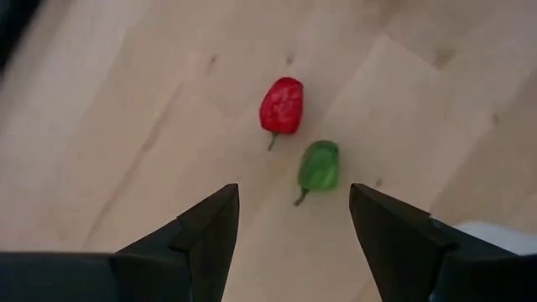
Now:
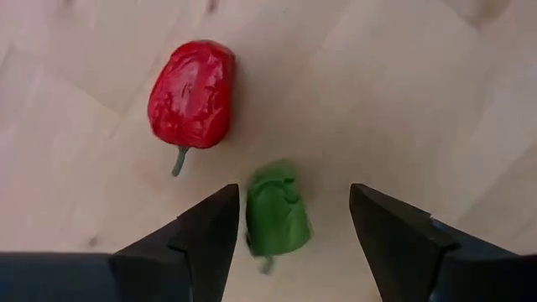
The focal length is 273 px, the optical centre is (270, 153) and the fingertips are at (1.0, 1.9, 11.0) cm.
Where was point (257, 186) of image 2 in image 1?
[316, 148]
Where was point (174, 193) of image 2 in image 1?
[264, 163]
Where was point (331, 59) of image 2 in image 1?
[356, 87]
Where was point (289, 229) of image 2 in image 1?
[326, 176]
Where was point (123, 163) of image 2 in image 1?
[234, 146]
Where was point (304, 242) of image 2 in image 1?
[331, 188]
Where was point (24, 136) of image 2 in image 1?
[180, 131]
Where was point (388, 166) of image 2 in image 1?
[390, 149]
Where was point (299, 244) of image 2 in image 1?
[328, 188]
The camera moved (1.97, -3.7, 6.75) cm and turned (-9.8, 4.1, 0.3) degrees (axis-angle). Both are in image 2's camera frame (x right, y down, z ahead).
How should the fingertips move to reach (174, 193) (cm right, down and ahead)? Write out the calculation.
Same point in image 1: (264, 163)
Lens distortion: small
Corrected for the turn = (264, 163) rotated by (9.8, -4.1, -0.3) degrees = (244, 116)
Parallax in y = 116 - 193 = -77 px
Pixels from centre = 116 - 153 = -37 px
Depth = (focal length × move down - pixels from centre × move ahead) / parallax = (273 × (-3.7) - (-37) × 6.75) / (-77) = (-1010.1 - (-249.75)) / (-77) = -760.35 / (-77) = 9.9 cm
Right of the camera = (x - centre x) × depth / focal length = (174 - 270) × 9.9 / 273 = -3.5 cm
Down from the camera = (y - centre y) × depth / focal length = (193 - 153) × 9.9 / 273 = 1.5 cm
From the fingertips = (right, down, depth) - fingertips = (-3.5, 1.5, 9.9) - (1.0, 1.9, 11.0) = (-4.5, -0.4, -1.1) cm
If I closed now, would that point be between the fingertips? maybe
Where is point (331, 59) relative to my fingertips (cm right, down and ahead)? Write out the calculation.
Same point in image 1: (356, 87)
Lens distortion: small
Corrected for the turn = (356, 87) rotated by (9.8, -4.1, -0.3) degrees = (339, 36)
Parallax in y = 36 - 59 = -23 px
Pixels from centre = 36 - 153 = -117 px
Depth = (focal length × move down - pixels from centre × move ahead) / parallax = (273 × (-3.7) - (-117) × 6.75) / (-23) = (-1010.1 - (-789.75)) / (-23) = -220.35 / (-23) = 9.6 cm
Right of the camera = (x - centre x) × depth / focal length = (331 - 270) × 9.6 / 273 = 2.1 cm
Down from the camera = (y - centre y) × depth / focal length = (59 - 153) × 9.6 / 273 = -3.3 cm
From the fingertips = (right, down, depth) - fingertips = (2.1, -3.3, 9.6) - (1.0, 1.9, 11.0) = (1.1, -5.2, -1.4) cm
If I closed now, would that point be between the fingertips? no
